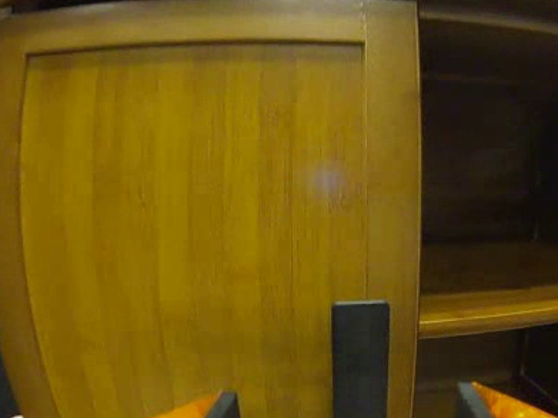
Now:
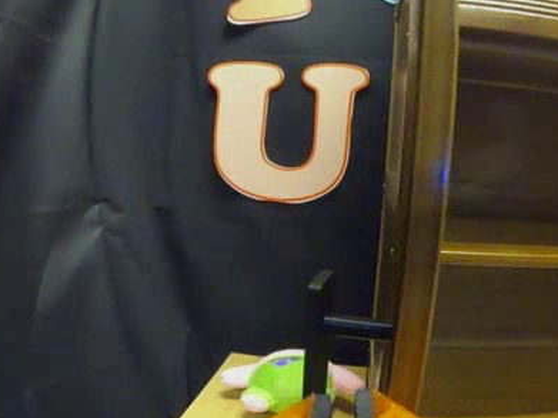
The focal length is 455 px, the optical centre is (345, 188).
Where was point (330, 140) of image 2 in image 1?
hidden
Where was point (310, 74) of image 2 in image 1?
hidden
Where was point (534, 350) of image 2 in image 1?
hidden
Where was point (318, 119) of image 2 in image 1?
hidden
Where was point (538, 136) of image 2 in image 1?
hidden
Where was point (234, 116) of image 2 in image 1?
hidden
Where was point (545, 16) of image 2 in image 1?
out of view
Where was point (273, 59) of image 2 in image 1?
hidden
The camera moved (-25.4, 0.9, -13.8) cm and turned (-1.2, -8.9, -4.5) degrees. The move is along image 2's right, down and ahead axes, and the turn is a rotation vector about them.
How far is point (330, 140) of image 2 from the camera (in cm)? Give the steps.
Same point in image 1: hidden, so can't triangulate
Depth ≈ 88.0 cm
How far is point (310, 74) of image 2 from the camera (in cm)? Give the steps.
Same point in image 1: hidden, so can't triangulate
Depth ≈ 87.0 cm
